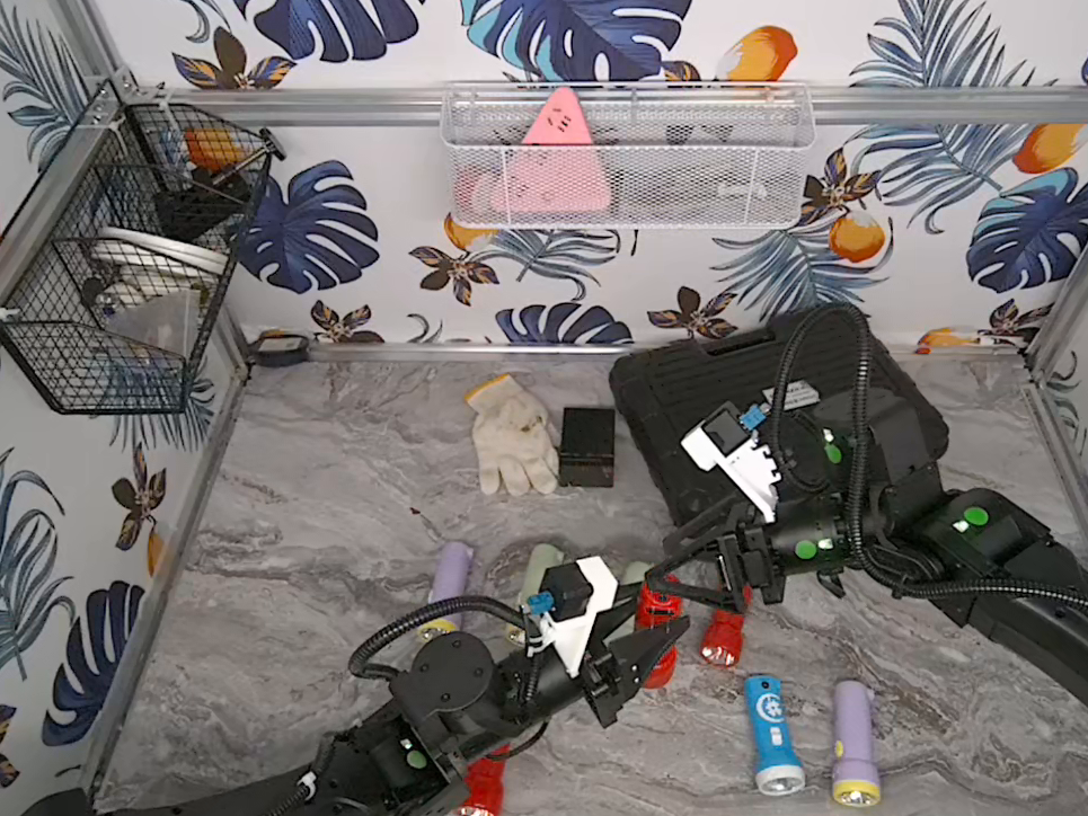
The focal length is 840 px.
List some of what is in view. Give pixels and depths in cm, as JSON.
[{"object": "black wire basket", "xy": [103, 289], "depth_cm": 86.2}, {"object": "small black box", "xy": [586, 434], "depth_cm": 109.9}, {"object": "white wire shelf basket", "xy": [549, 154], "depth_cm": 93.6}, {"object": "blue flashlight", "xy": [776, 752], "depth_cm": 85.1}, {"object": "purple flashlight", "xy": [854, 780], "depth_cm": 82.5}, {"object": "white work glove", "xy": [516, 443], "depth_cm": 112.4}]
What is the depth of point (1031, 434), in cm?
115.7
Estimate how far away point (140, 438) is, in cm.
102.7
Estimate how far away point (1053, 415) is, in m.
1.233
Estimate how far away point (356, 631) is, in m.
0.963
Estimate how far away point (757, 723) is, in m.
0.874
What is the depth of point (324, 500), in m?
1.082
